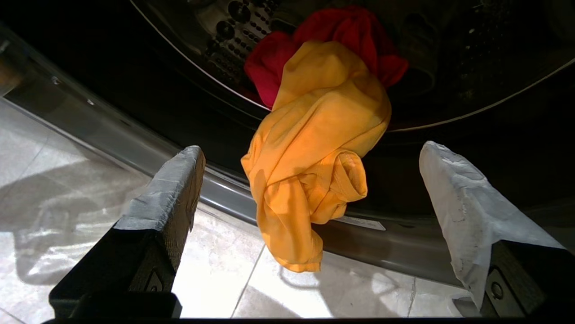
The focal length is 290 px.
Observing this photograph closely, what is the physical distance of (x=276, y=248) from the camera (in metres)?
0.302

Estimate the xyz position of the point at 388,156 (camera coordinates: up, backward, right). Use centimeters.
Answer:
(0.6, -29.7, 10.2)

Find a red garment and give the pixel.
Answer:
(359,36)

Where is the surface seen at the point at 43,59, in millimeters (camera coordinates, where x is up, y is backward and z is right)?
(86, -240, -206)

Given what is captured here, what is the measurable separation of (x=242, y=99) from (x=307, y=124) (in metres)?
0.134

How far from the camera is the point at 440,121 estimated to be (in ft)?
0.896

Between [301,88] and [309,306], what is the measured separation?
490 mm

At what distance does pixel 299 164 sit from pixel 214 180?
0.165 meters

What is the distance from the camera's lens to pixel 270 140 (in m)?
0.276

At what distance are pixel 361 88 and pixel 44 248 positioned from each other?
0.829 metres

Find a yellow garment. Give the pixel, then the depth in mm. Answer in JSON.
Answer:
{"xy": [315, 153], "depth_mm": 258}

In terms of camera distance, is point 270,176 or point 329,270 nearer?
point 270,176

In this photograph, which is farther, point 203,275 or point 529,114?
point 203,275

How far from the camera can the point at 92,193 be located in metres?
0.737

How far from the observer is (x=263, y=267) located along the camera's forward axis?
647 mm

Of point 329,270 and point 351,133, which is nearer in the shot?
point 351,133

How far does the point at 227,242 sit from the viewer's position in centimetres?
67.2

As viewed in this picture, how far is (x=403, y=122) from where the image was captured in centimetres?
30.4

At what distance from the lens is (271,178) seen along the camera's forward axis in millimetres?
268
